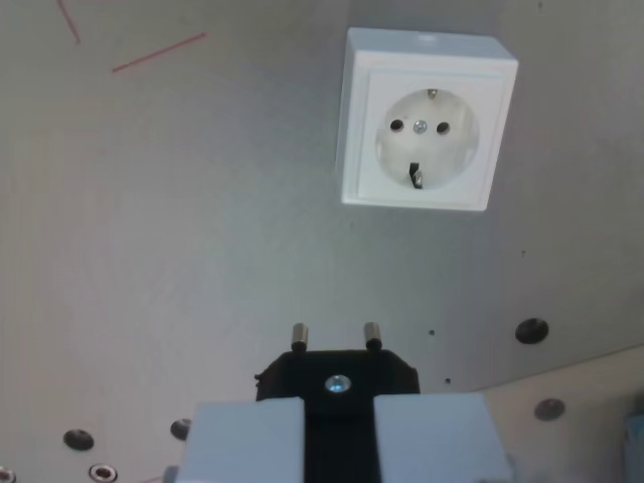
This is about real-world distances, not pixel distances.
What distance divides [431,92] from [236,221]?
4.83 inches

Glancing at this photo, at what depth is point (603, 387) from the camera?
14.26 inches

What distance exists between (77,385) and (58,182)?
5.05 inches

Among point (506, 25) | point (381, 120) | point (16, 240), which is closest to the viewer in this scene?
point (381, 120)

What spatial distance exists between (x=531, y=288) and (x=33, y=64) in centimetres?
26.6

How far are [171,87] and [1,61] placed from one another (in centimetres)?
7.4

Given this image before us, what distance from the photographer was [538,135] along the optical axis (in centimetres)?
28.8

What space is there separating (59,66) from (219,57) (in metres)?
0.071

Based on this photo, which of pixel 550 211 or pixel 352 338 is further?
pixel 352 338

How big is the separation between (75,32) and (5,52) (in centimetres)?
3.4

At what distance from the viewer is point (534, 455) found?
38.8cm

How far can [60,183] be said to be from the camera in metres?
0.296

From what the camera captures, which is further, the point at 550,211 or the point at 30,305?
the point at 30,305

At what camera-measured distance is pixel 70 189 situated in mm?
298

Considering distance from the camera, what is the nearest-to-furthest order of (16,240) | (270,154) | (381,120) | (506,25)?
(381,120)
(506,25)
(270,154)
(16,240)

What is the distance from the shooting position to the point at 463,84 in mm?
225

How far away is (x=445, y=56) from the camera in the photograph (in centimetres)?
22.5

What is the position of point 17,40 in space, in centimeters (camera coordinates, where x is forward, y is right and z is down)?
(26.6, -13.4, -9.0)

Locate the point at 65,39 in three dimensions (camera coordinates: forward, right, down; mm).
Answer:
(266, -112, -90)

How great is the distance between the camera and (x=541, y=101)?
0.281m

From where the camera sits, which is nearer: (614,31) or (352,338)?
(614,31)

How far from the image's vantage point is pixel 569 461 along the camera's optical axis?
1.283ft

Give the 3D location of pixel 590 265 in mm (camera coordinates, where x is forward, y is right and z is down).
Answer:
(322, 139, 9)
